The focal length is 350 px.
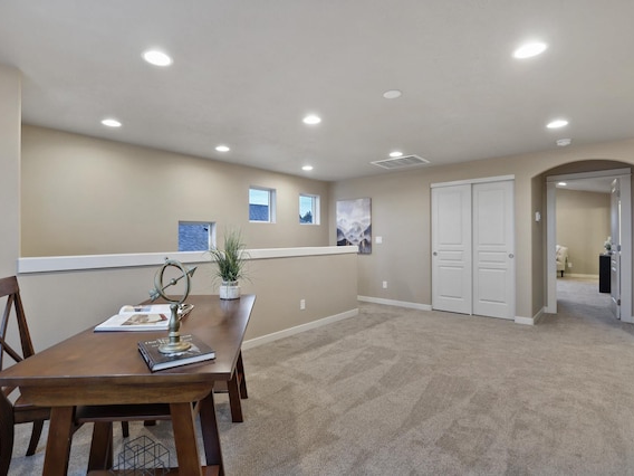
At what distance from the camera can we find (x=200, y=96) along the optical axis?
2767 mm

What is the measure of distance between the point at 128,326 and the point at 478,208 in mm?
4912

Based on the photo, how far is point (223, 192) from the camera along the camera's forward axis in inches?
200

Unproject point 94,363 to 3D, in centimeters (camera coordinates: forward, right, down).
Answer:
(113, -73, 41)

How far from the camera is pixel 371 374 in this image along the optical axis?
9.71 feet

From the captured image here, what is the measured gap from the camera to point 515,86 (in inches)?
103

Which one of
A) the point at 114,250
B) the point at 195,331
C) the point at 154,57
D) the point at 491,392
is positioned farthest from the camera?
the point at 114,250

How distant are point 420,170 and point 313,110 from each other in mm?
3124

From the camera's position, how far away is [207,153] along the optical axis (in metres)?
4.59

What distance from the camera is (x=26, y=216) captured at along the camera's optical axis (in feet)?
11.0

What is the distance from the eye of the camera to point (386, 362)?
3.25m

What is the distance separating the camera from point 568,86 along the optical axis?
2615 mm

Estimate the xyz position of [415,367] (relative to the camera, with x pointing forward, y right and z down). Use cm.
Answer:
(315, 88, 115)

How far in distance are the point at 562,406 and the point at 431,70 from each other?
7.98ft

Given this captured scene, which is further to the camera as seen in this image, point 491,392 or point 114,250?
point 114,250

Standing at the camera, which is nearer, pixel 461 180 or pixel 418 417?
pixel 418 417

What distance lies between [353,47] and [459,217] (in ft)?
12.8

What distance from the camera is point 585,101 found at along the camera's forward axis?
290 centimetres

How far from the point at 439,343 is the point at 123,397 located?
11.3 ft

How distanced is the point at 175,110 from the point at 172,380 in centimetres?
267

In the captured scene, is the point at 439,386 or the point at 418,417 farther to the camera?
the point at 439,386

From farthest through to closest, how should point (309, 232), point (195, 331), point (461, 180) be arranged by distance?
1. point (309, 232)
2. point (461, 180)
3. point (195, 331)

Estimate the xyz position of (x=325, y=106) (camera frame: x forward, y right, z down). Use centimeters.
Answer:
(301, 7, -112)
